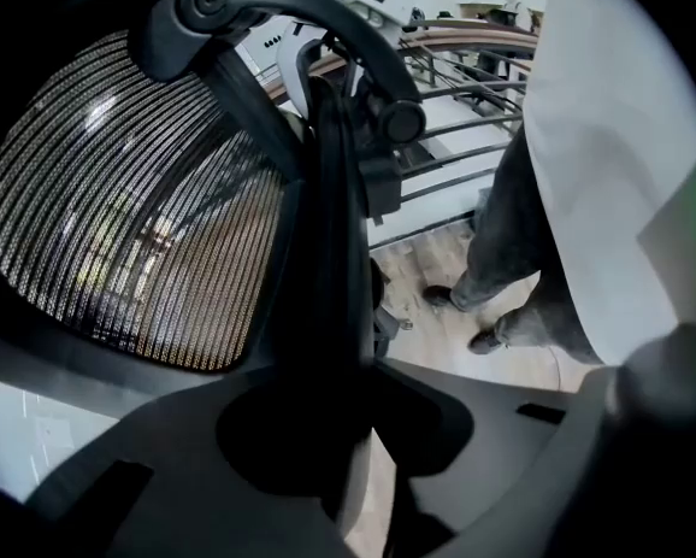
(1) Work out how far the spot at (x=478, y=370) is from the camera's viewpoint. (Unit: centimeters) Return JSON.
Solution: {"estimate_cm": 77.3}
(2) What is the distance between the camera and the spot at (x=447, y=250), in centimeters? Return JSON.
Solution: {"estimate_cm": 102.8}
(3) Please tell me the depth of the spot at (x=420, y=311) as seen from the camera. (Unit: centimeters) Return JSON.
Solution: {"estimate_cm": 97.8}
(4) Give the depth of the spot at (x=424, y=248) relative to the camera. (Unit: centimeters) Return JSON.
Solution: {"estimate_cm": 107.9}
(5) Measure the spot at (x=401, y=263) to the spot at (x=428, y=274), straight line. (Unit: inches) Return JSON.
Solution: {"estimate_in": 6.9}
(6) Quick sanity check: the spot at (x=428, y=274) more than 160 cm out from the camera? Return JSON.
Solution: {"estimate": false}
